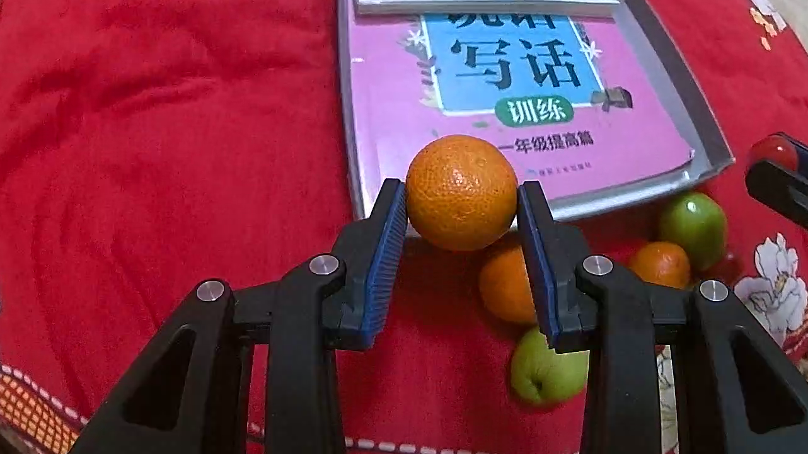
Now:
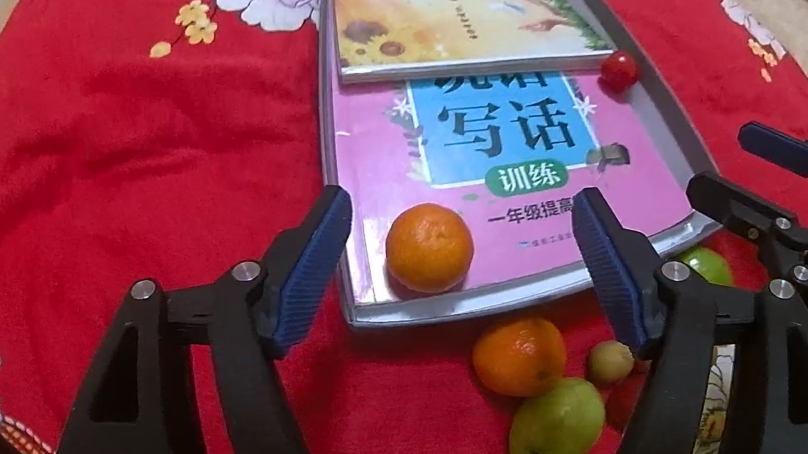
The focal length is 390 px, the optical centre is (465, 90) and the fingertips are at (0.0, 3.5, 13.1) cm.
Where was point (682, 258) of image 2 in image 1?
[680, 199]
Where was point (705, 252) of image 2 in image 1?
[703, 199]
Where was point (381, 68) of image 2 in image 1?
[398, 0]
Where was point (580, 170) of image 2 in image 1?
[585, 108]
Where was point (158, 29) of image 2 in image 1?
out of view
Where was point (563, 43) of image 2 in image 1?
out of view
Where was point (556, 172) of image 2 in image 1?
[562, 108]
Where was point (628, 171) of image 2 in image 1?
[631, 114]
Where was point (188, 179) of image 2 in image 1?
[204, 106]
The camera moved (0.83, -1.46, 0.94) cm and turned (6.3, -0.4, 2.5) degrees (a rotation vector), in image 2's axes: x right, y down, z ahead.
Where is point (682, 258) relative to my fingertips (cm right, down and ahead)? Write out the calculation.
Same point in image 1: (680, 199)
Lens distortion: too large to triangulate
Depth ~ 17.4 cm
Right of the camera ~ 11.8 cm
Down from the camera ~ 9.1 cm
From the fingertips = (right, down, depth) - fingertips = (11.8, 9.1, 17.4) - (0.0, 3.5, 13.1) = (11.8, 5.6, 4.3) cm
Between the fingers? no
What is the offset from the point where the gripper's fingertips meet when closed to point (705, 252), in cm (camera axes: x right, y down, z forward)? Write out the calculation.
Same point in image 1: (703, 199)
Lens distortion: too large to triangulate
Depth ~ 17.6 cm
Right of the camera ~ 13.6 cm
Down from the camera ~ 9.2 cm
From the fingertips = (right, down, depth) - fingertips = (13.6, 9.2, 17.6) - (0.0, 3.5, 13.1) = (13.6, 5.7, 4.5) cm
Between the fingers? no
